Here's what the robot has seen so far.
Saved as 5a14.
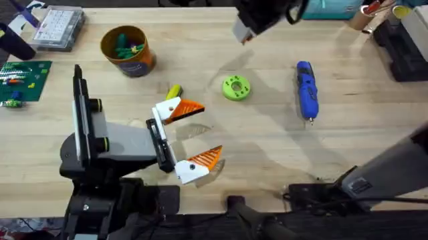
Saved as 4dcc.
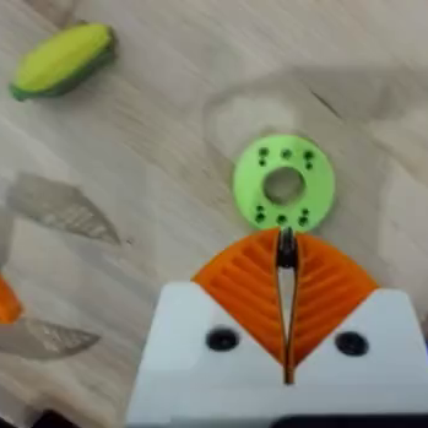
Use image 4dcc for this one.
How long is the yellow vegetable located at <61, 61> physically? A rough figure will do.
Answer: 9 cm
